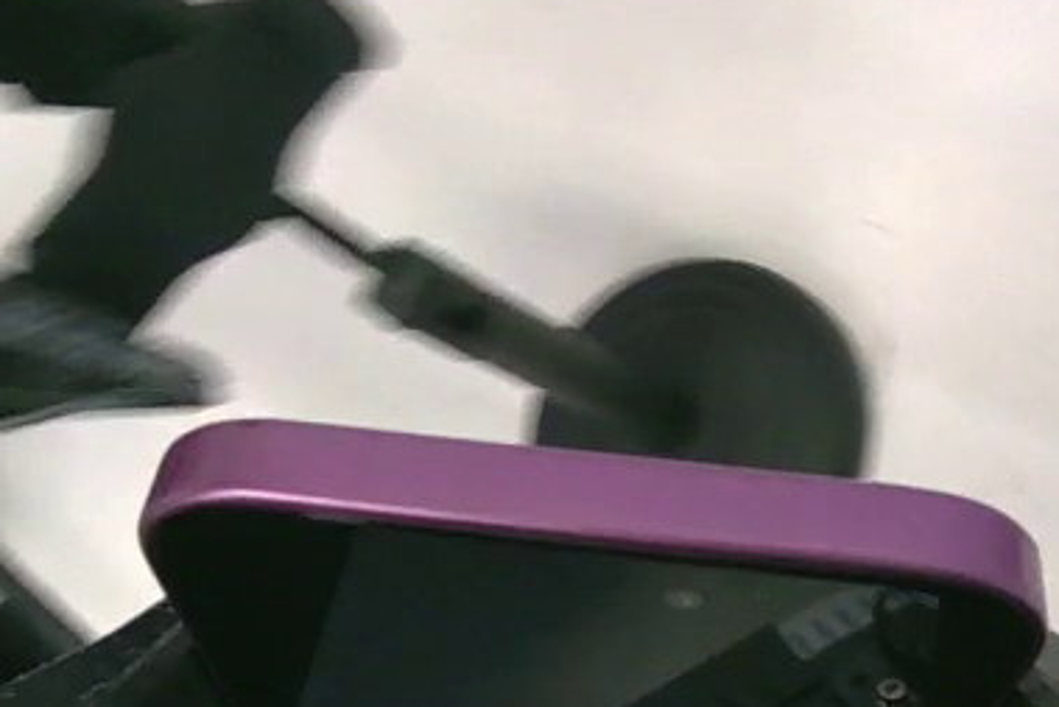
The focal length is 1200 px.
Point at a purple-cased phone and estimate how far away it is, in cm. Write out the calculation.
Location: (353, 476)
Endpoints: (158, 478), (1037, 559)
Apparent size = √((1037 - 158)² + (559 - 478)²) = 883 px
Physical size ≈ 6.7 cm
Distance from the camera = focal length · physical size / apparent size = 1200 · 6.7 / 883 = 9.1 cm
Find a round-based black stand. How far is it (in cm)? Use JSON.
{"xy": [705, 325], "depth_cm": 38.3}
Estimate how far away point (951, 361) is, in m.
0.348
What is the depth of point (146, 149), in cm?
21.0
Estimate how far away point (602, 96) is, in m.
0.436
